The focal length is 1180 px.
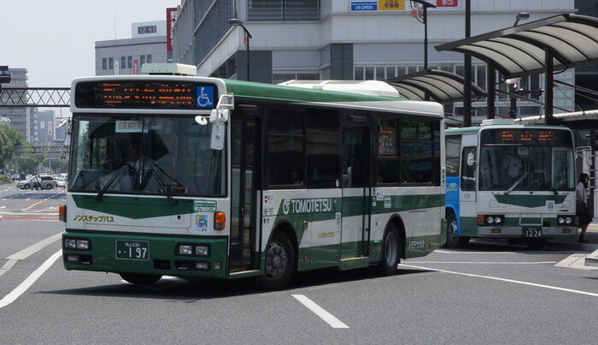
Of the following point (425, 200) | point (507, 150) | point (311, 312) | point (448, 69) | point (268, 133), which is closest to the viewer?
point (311, 312)

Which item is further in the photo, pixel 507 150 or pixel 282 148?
pixel 507 150

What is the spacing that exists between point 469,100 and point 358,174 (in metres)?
16.2

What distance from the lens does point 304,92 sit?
1567cm

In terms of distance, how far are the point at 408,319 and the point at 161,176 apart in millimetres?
3764

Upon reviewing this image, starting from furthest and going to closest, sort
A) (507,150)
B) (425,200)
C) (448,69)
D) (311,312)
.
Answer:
(448,69), (507,150), (425,200), (311,312)

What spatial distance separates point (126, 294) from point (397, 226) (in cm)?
581

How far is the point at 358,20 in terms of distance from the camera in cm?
6856

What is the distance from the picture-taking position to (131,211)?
45.8ft

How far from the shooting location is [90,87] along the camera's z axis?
47.2ft

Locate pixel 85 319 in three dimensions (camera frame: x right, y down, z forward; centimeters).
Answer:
(-203, 139, 1118)

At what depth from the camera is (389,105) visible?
18.1 metres

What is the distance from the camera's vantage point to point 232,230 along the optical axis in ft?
45.8

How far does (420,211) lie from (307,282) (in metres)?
3.48

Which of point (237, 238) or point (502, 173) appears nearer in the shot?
point (237, 238)

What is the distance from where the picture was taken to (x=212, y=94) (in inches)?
543

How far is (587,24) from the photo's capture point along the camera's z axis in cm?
2309

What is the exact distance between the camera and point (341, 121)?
16609 mm

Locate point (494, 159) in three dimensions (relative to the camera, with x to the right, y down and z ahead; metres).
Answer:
(4.27, -0.28, 25.77)

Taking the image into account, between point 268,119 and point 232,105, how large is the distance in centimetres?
111

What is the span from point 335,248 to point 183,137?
139 inches

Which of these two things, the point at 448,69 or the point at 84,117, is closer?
the point at 84,117

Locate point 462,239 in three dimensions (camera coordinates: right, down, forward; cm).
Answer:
(376, 153, 2712)
